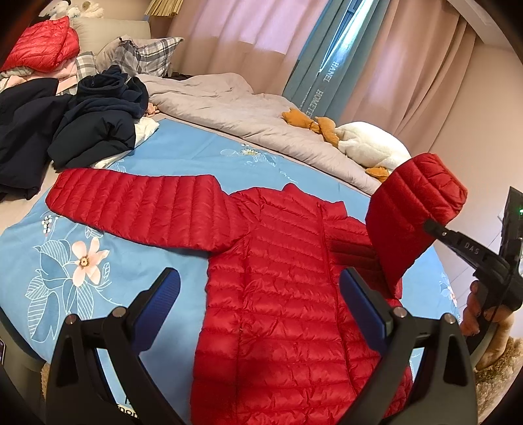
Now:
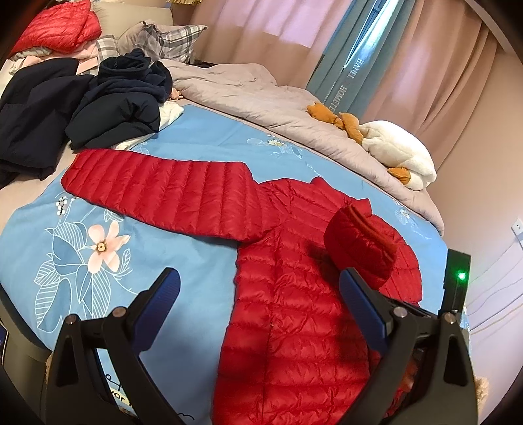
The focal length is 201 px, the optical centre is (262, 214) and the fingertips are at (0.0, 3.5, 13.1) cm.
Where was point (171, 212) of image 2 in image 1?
[145, 226]
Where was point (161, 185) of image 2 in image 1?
[136, 201]
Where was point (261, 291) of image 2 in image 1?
[230, 297]
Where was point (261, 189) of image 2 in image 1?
[230, 199]
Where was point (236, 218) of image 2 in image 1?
[204, 229]
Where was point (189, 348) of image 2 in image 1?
[165, 352]
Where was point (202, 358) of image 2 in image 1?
[177, 362]
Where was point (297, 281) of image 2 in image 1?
[265, 286]
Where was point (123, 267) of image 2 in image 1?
[103, 279]
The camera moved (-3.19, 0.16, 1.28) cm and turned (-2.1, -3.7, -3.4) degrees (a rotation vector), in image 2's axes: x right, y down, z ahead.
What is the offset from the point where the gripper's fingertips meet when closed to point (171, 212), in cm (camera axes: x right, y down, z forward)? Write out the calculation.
Same point in image 1: (145, 226)
Lens distortion: too large to triangulate
Depth ~ 28.4 cm
Right of the camera ~ -13.8 cm
Down from the camera ~ -0.4 cm
Offset = (right, down, depth) - fingertips = (-13.8, -0.4, 28.4) - (0.0, 3.5, 13.1) = (-13.8, -3.9, 15.3) cm
Between the fingers? no
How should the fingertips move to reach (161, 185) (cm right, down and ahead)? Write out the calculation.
Same point in image 1: (136, 201)
Lens distortion: too large to triangulate
Depth ~ 30.6 cm
Right of the camera ~ -16.9 cm
Down from the camera ~ -4.9 cm
Offset = (right, down, depth) - fingertips = (-16.9, -4.9, 30.6) - (0.0, 3.5, 13.1) = (-16.9, -8.4, 17.5) cm
Between the fingers? no
